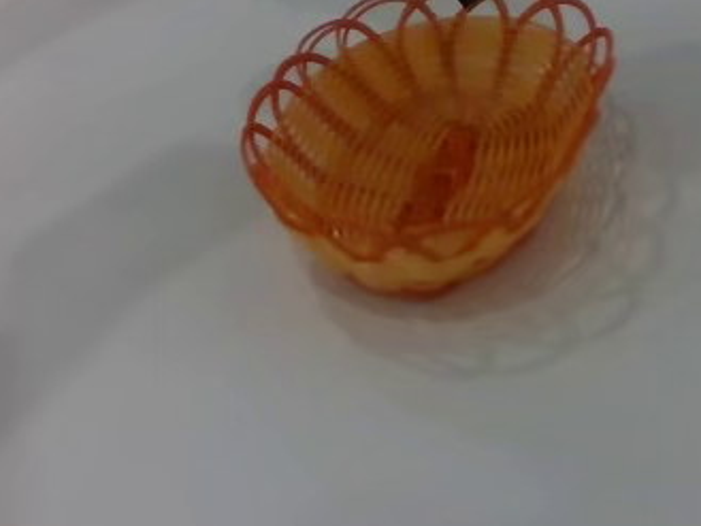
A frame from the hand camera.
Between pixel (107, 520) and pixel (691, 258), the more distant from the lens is pixel (691, 258).
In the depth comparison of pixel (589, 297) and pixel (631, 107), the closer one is pixel (589, 297).
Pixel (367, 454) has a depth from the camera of 384 mm.
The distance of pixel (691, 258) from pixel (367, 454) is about 137 mm.
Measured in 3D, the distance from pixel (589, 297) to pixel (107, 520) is 171 mm.
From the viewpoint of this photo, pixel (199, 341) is 437 mm away.
